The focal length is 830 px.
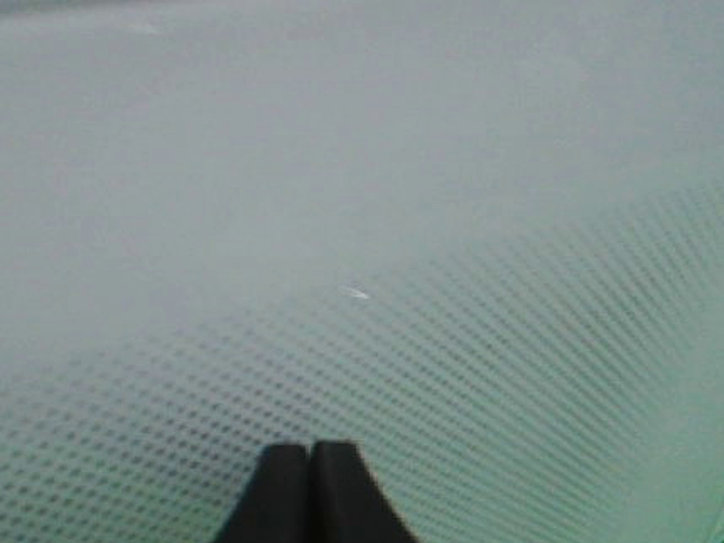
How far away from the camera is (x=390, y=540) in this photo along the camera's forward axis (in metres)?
0.089

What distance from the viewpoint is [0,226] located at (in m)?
0.097

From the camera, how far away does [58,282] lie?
0.103 m

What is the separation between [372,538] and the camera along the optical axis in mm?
89

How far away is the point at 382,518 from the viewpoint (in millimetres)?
94

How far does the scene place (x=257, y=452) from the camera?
0.439ft

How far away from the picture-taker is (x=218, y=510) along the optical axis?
0.135 metres

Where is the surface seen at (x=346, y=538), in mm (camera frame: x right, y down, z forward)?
(-2, 29, 89)

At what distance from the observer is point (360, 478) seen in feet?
0.340

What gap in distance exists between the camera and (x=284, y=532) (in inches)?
3.55

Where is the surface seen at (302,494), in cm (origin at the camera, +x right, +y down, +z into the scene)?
(-0.7, 2.7, 9.9)

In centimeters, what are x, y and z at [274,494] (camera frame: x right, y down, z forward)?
(-1.0, 2.7, 9.8)
